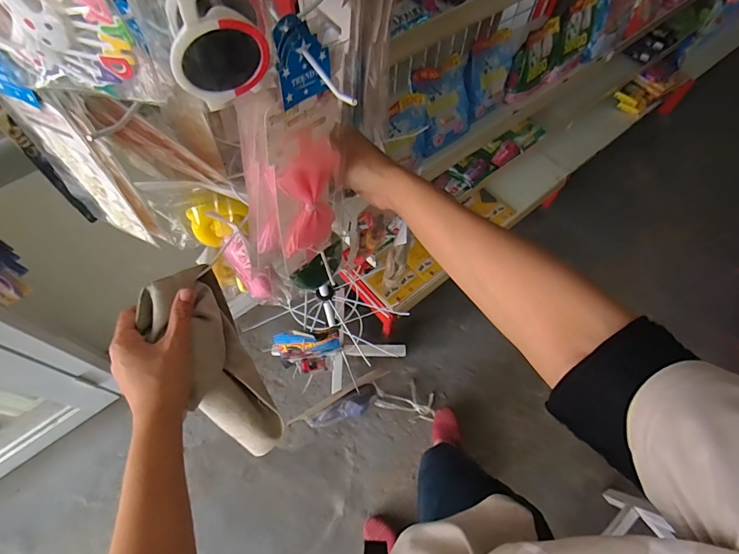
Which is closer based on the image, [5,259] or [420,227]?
[420,227]

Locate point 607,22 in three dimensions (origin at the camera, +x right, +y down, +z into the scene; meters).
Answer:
(0.659, -0.705, 1.123)

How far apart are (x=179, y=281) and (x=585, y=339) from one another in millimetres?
377

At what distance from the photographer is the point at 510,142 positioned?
1347mm

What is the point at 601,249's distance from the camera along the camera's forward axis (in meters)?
2.013

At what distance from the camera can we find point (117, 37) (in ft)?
0.748

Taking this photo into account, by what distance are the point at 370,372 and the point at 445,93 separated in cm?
91.0

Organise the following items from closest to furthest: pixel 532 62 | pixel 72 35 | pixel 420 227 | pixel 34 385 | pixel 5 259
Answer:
pixel 72 35
pixel 420 227
pixel 5 259
pixel 532 62
pixel 34 385

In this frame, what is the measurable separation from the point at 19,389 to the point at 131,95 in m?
1.244

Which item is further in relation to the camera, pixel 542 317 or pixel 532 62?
pixel 532 62

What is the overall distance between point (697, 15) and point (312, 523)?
8.310 ft

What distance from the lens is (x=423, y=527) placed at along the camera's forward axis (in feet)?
1.585

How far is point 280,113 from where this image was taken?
0.971ft

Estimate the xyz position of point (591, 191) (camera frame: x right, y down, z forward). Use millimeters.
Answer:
(1023, -394, 1873)

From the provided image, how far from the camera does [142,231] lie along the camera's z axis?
1.561 ft

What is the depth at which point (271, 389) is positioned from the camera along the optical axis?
4.661 ft

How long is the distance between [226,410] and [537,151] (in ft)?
5.313

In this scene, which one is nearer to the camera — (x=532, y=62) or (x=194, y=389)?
(x=194, y=389)

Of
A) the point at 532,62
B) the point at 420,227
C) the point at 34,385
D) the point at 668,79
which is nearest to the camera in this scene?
the point at 420,227

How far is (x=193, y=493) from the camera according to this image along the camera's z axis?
123.6 centimetres

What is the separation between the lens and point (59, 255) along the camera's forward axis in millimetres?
1106

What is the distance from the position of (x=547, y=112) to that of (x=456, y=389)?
1106 millimetres

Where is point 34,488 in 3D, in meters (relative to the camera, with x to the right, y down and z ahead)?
(-1.065, 0.674, 1.291)
